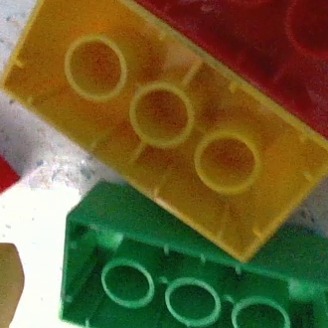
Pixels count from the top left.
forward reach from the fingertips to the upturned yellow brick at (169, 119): 7 mm
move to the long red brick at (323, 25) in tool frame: right: 21 mm, then up: 56 mm, then forward: 3 mm
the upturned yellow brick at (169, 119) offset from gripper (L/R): left: 8 mm
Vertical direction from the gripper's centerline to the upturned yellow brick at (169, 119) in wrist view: up
